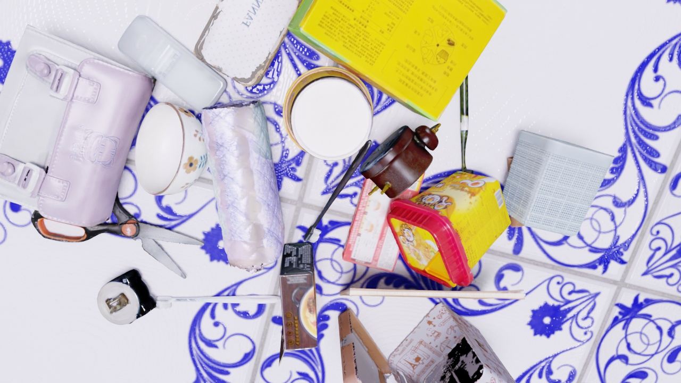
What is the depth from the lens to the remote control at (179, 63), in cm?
61.5
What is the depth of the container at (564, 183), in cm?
62.6
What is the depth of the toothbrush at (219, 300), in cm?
69.7
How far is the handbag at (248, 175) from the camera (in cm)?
59.9
